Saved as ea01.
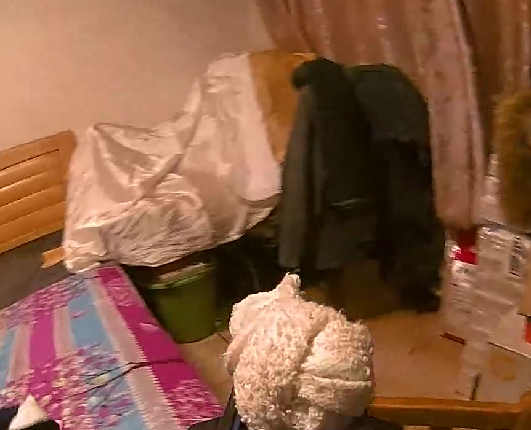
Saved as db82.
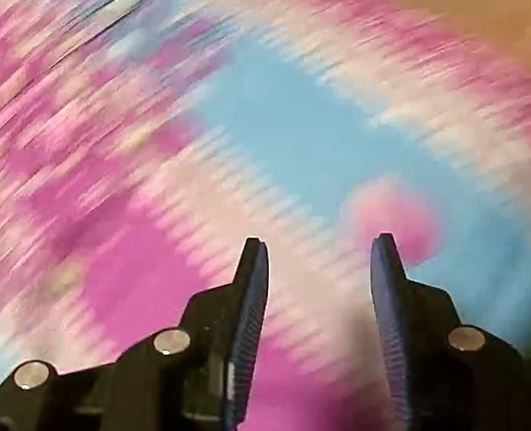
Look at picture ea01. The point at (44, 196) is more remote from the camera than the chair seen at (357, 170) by 63.0 cm.
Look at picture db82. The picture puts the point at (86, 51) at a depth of 32.0 cm.
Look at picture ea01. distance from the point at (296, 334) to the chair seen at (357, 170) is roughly 114.9 cm
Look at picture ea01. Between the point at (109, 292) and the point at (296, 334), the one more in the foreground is the point at (296, 334).
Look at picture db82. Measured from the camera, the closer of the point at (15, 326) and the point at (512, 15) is the point at (15, 326).
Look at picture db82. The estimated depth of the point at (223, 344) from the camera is 8.5 cm.
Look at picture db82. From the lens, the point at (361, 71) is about 25.2 cm away.
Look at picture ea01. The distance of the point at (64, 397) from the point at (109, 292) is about 44.5 cm.
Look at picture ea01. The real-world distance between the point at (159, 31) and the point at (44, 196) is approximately 115.9 cm.
